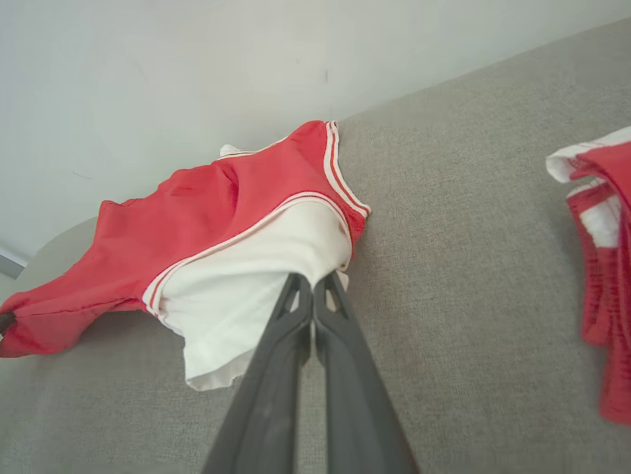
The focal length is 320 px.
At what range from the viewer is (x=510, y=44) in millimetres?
420

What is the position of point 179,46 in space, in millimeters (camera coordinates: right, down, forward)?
(-197, -276, 464)

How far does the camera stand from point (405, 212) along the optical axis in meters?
0.23

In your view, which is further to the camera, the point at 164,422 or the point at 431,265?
the point at 164,422

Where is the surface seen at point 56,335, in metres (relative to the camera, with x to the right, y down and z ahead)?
(-0.249, 0.095, 0.309)

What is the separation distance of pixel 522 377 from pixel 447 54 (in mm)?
441

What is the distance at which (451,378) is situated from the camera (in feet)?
0.54

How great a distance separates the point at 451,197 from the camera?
0.23 metres

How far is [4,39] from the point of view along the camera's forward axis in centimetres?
47.5

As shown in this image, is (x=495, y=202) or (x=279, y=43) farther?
(x=279, y=43)

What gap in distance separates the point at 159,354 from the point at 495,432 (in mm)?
238

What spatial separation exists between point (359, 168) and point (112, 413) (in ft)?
0.93

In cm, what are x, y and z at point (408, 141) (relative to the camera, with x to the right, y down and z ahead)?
(8.3, -8.6, 28.7)

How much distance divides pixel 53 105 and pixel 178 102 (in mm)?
231

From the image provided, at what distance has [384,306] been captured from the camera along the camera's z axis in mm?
200

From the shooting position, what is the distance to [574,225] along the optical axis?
0.18 meters

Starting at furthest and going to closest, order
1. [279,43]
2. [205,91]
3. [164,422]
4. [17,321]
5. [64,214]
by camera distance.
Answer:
[64,214] → [205,91] → [279,43] → [17,321] → [164,422]

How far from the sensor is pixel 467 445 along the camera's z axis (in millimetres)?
147

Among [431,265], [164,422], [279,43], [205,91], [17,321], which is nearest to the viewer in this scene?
[431,265]

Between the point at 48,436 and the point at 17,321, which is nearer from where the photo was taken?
the point at 48,436

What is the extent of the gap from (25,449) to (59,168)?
1.930 ft

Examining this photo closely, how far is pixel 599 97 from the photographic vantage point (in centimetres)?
23.0

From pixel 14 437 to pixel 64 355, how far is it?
0.271 feet
